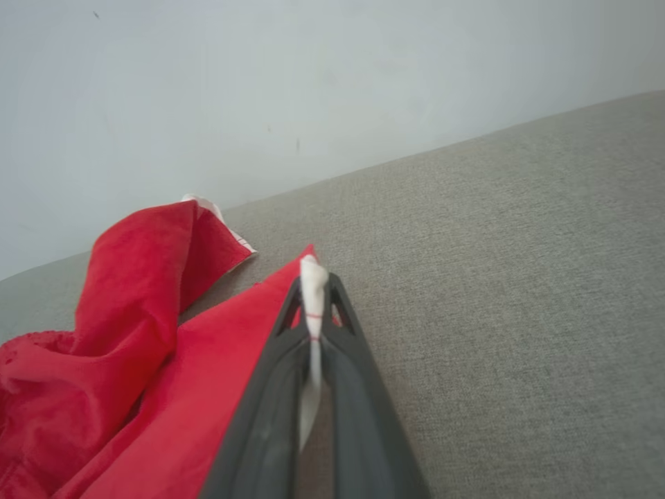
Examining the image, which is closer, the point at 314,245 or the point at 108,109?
the point at 314,245

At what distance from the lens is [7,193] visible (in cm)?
56.1

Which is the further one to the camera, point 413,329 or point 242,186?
point 242,186

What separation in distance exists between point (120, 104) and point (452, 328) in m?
0.521

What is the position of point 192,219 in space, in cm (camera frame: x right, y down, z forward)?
(-9.6, -2.1, 23.0)

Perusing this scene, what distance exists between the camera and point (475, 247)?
210 mm

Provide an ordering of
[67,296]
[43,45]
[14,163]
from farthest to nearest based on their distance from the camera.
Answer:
[14,163], [43,45], [67,296]

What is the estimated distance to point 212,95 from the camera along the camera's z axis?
1.481ft

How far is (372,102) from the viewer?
44.9 centimetres

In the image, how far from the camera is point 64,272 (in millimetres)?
398

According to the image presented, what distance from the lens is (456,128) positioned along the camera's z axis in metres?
0.464

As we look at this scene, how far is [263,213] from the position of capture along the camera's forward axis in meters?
0.345

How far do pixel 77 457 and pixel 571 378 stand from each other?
22.7cm

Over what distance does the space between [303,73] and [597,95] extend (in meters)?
0.378

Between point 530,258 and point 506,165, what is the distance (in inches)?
4.48

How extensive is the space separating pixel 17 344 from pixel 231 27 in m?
0.397

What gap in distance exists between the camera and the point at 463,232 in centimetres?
22.4

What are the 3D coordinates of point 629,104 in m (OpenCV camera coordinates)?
(0.276, -0.134, 0.307)

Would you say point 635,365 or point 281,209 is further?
point 281,209

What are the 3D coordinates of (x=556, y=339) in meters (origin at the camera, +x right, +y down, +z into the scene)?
(0.102, 0.041, 0.154)

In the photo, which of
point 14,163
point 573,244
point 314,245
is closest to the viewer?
point 573,244

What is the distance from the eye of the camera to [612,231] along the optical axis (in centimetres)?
18.9

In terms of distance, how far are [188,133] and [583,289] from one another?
0.497 meters
